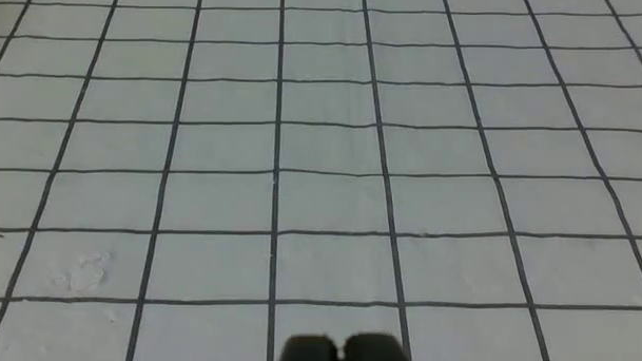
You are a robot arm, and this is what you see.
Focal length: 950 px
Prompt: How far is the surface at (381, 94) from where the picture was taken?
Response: Approx. 45.7 cm

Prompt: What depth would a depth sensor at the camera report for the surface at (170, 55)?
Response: Approx. 47.6 cm

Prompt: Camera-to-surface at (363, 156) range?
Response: Approx. 41.4 cm

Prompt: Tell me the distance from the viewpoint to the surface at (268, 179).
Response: Approx. 39.7 cm

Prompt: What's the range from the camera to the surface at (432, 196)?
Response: Approx. 39.5 cm

